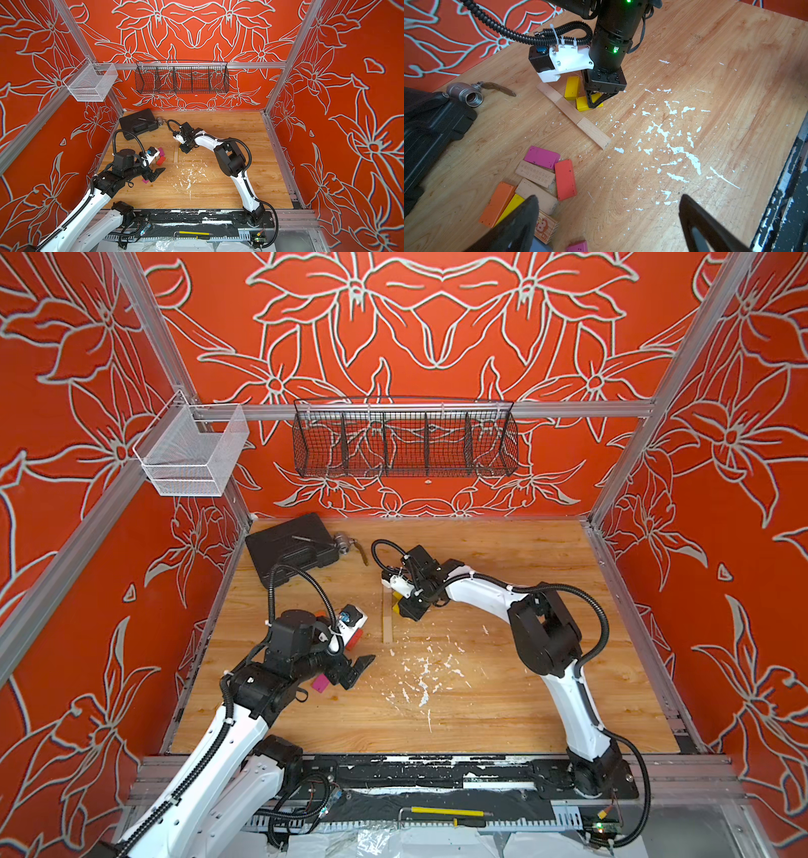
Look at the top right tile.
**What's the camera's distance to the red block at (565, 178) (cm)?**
Estimated at 24.9 cm.

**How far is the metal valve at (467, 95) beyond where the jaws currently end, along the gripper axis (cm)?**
About 24.9 cm along the axis.

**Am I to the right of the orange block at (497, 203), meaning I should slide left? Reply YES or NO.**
YES.

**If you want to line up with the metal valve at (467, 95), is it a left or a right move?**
For the metal valve at (467, 95), it's left.

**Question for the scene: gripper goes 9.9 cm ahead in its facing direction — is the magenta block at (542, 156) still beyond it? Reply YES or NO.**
YES.

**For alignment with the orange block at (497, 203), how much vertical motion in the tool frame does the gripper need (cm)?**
The orange block at (497, 203) is 13.8 cm down.

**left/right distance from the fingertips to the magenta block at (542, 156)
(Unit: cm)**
It comes to 12.8 cm to the left.

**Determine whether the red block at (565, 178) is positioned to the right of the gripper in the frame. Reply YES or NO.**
NO.

